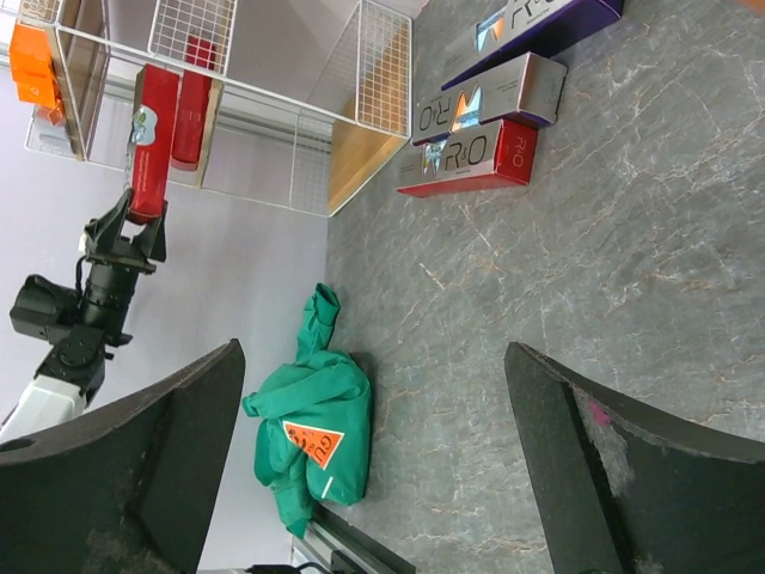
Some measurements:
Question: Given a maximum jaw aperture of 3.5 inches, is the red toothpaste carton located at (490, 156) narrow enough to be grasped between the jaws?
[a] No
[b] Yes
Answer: b

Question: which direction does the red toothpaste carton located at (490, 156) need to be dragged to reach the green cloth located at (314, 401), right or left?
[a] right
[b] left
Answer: b

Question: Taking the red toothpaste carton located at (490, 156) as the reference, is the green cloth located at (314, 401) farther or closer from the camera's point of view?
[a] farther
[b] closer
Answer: a

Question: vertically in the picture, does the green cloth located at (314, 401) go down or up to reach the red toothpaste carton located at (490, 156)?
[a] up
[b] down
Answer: a

